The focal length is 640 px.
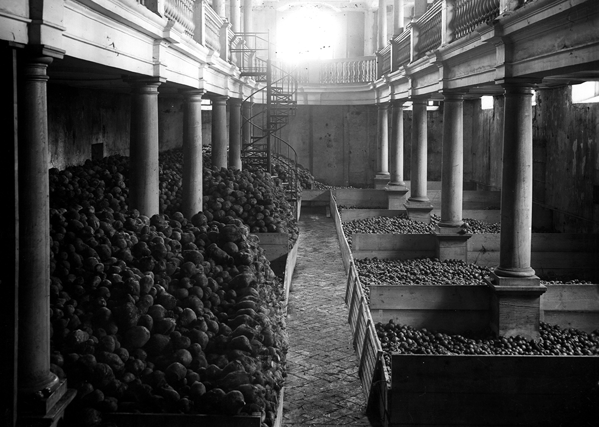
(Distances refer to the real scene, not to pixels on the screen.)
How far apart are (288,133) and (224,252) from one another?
61.7 feet

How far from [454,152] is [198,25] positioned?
569 cm

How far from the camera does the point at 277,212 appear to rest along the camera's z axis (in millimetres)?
13828

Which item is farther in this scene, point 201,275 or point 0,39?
point 201,275

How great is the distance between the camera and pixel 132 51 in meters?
7.98

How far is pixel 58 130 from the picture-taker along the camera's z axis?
11893 mm

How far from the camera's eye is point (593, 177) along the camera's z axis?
553 inches

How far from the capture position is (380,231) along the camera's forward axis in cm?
1605

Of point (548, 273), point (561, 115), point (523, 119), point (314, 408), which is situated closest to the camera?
point (314, 408)

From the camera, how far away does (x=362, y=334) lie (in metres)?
8.68

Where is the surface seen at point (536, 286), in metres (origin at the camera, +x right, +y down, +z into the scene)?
(3.48, 1.08, 9.36)

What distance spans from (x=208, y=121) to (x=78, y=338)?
20417 mm

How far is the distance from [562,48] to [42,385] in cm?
630

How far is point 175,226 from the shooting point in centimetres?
986

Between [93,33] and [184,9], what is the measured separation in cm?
468

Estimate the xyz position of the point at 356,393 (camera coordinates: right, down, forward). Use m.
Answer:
(0.68, 2.13, 7.54)

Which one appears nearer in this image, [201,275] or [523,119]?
[201,275]

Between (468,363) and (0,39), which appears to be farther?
(468,363)

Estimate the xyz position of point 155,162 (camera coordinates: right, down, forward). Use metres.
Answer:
(-2.17, -0.77, 9.63)

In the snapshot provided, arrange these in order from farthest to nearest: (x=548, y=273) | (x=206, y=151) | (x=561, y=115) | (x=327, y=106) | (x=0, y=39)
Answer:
(x=327, y=106) > (x=206, y=151) > (x=561, y=115) > (x=548, y=273) > (x=0, y=39)

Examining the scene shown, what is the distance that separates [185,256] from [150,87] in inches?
106

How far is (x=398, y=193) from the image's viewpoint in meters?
20.3

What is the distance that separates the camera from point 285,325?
27.8 feet
